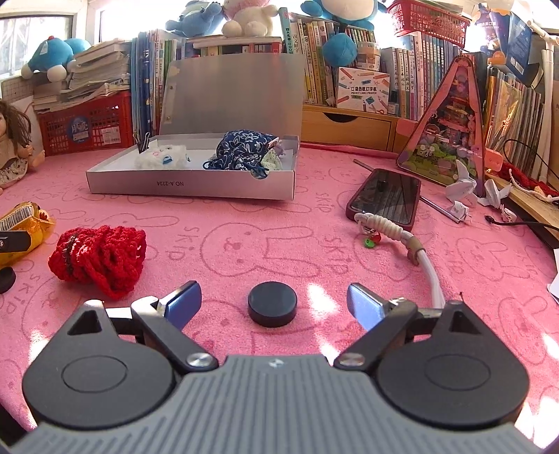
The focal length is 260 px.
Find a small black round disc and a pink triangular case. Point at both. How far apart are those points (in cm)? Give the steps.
Small black round disc: at (273, 304), depth ≈ 16.1 cm
Pink triangular case: at (451, 126), depth ≈ 36.6 cm
Difference across the image ≈ 38.6 cm
Depth difference = 36.6 − 16.1 = 20.5 cm
Distance = √(difference across the image² + depth difference²) = √(38.6² + 20.5²) = 43.7 cm
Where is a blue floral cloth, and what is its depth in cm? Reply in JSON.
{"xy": [245, 150], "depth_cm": 29.7}
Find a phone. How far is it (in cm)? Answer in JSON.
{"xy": [384, 196], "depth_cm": 30.8}
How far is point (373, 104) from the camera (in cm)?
50.6
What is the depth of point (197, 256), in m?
0.214
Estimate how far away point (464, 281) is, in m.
0.193
